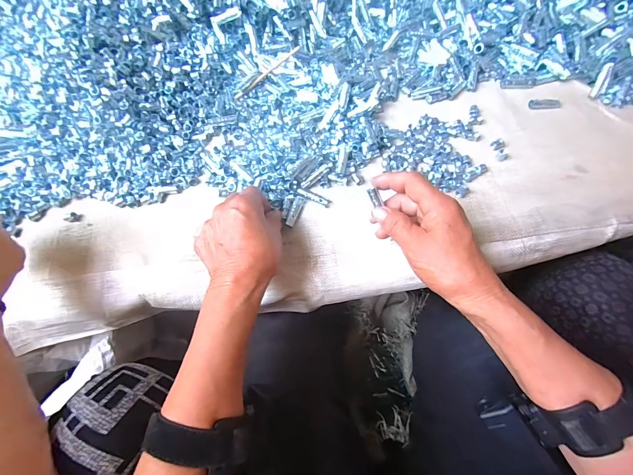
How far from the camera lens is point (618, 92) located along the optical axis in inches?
15.70

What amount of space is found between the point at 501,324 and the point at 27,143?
0.58m

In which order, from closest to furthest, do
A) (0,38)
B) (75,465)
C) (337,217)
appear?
(75,465) → (337,217) → (0,38)

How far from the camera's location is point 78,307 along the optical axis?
0.34 meters

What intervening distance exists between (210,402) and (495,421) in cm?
23.7

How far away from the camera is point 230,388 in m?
0.22

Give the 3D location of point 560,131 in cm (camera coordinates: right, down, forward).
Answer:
(32.2, -14.0, 39.6)

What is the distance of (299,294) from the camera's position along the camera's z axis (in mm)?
334

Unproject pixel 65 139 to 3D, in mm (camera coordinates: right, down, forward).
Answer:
(-317, -123, 380)

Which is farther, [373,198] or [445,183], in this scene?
[445,183]

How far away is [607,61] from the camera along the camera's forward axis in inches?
15.64

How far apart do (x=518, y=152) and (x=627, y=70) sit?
19.3 cm

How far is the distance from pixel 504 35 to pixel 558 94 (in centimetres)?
11.4

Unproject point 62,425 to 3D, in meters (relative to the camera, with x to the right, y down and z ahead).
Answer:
(-0.202, 0.149, 0.239)

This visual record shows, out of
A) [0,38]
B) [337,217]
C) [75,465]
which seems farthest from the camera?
[0,38]

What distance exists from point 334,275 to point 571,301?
275mm

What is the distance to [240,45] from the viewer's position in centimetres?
44.2

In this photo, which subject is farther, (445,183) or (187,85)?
(187,85)

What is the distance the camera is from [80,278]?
1.122 ft

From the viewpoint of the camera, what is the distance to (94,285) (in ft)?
1.11

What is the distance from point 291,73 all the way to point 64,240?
0.36 m

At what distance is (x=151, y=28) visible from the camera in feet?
1.35

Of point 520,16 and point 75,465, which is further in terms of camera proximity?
point 520,16
